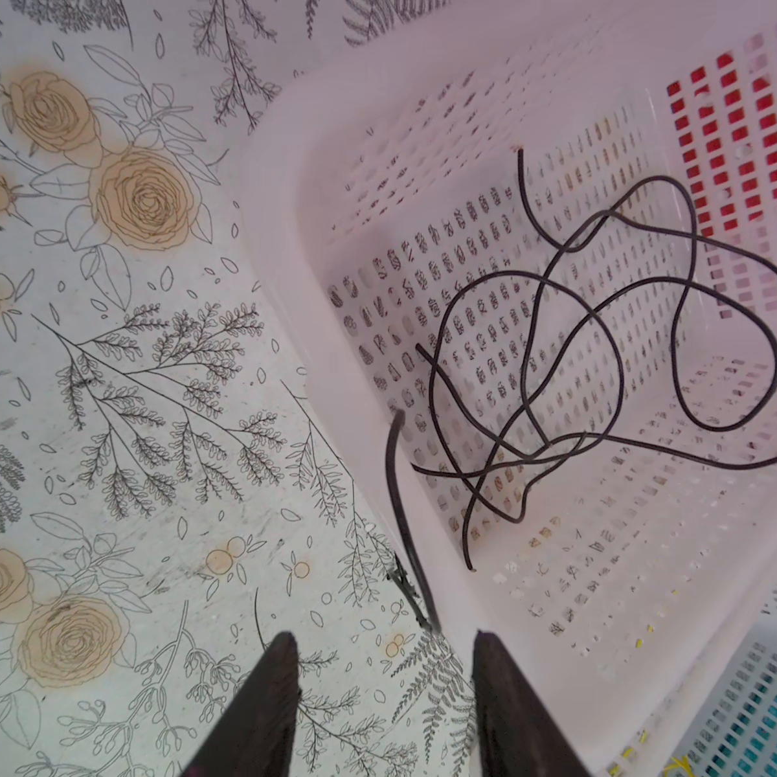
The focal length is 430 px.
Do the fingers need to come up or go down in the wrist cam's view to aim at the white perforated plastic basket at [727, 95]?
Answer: Needs to go up.
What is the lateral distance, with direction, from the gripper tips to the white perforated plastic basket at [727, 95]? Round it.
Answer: For the white perforated plastic basket at [727, 95]: 22 cm right.
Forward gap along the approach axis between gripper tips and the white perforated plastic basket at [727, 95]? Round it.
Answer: Roughly 26 cm ahead of the tips.
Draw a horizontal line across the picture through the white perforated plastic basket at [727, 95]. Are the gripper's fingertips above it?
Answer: No.
